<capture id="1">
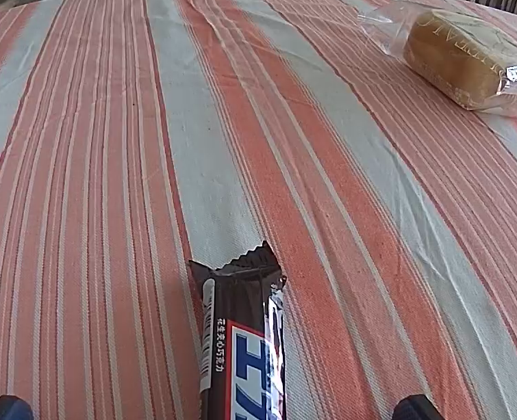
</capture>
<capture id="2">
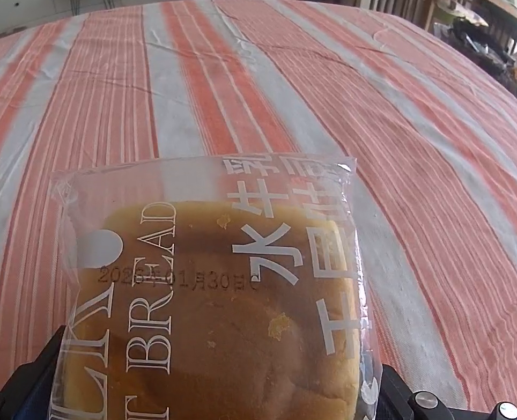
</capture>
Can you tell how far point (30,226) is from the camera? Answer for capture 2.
13.6 centimeters
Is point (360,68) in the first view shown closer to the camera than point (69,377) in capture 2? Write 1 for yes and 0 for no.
0
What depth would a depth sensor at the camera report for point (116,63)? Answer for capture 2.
26.4 centimeters
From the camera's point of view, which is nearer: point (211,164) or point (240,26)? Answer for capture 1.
point (211,164)
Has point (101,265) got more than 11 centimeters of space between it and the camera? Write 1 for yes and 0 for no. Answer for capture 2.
0
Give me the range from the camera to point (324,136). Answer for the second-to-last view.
20.3 centimeters
